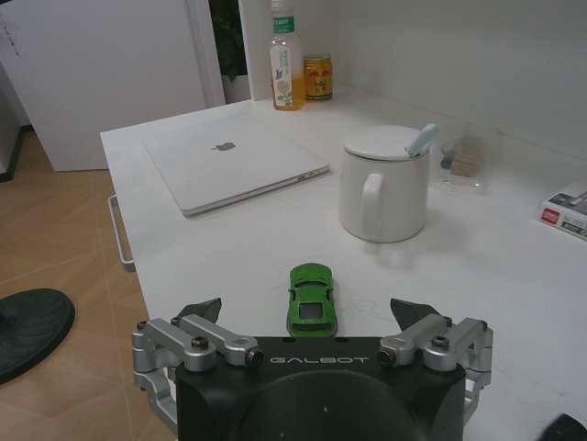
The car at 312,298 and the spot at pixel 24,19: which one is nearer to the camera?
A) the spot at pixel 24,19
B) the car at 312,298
B

